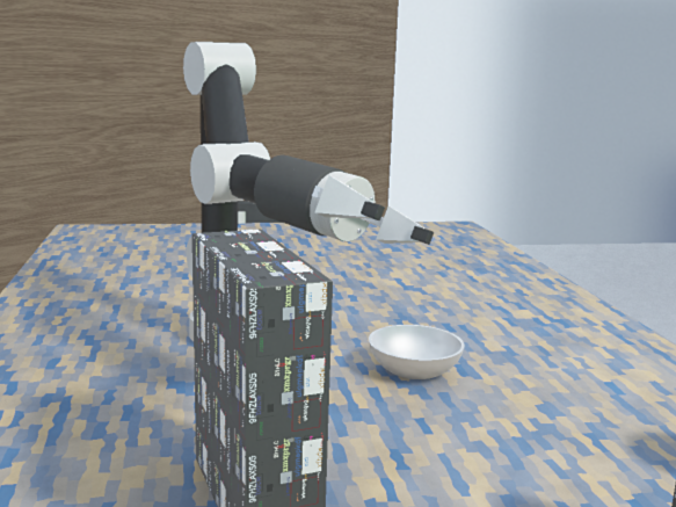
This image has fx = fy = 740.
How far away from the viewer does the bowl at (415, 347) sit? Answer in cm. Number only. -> 89.5
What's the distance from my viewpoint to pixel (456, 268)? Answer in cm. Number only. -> 129.0
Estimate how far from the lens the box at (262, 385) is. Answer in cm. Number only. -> 48.5
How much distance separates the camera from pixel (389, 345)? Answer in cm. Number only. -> 88.7
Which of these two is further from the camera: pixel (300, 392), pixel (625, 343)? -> pixel (625, 343)
